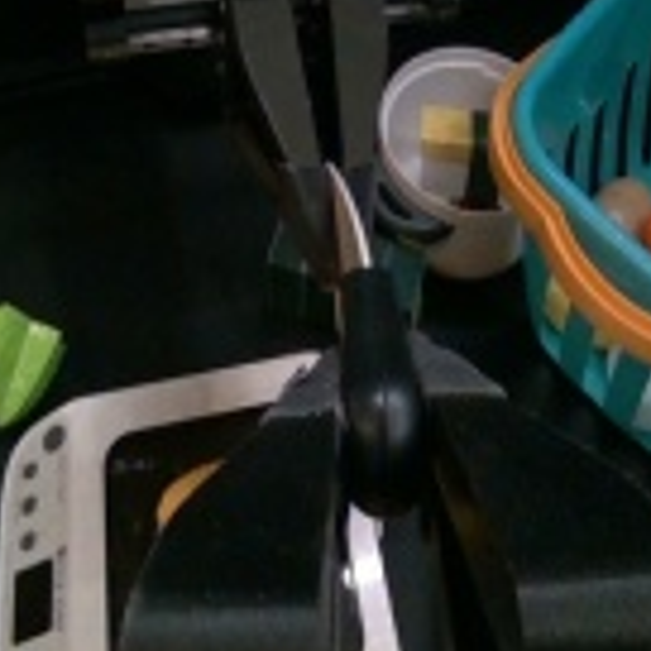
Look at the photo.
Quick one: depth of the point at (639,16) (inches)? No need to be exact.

I'd estimate 18 in.

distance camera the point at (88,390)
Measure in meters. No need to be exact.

It's about 0.43 m away.

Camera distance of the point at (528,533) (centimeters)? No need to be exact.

Around 8 cm.

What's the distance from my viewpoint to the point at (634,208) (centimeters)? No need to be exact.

46 cm or so.

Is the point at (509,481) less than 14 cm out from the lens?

yes

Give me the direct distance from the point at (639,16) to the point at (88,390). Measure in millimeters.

~370 mm

